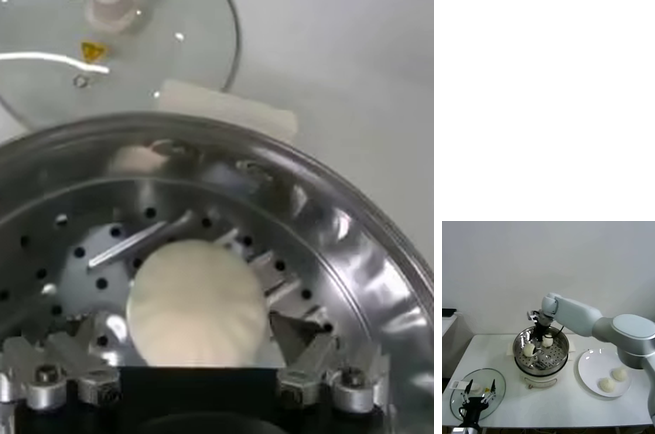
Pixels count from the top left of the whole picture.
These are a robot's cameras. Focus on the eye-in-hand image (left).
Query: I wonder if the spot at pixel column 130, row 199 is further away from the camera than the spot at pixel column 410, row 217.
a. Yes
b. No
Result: b. No
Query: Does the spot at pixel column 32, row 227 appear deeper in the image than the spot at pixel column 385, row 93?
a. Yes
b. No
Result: b. No
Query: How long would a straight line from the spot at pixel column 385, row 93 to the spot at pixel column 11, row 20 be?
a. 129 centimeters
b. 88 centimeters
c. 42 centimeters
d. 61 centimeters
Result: c. 42 centimeters
